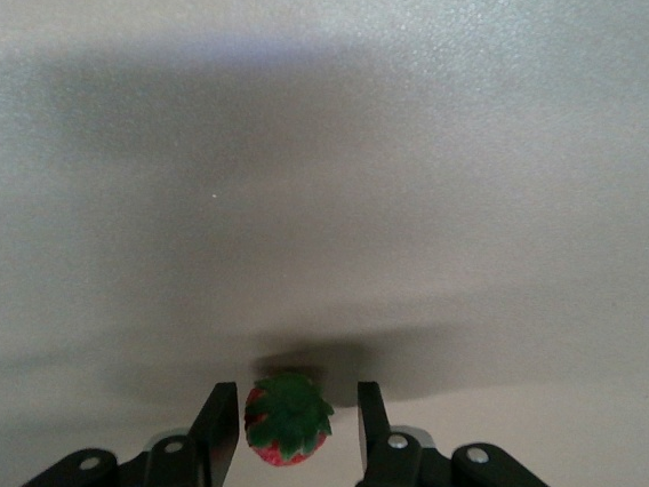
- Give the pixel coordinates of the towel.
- No towel in this image
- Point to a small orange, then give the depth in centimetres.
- Small orange not found
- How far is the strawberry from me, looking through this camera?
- 14.2 cm
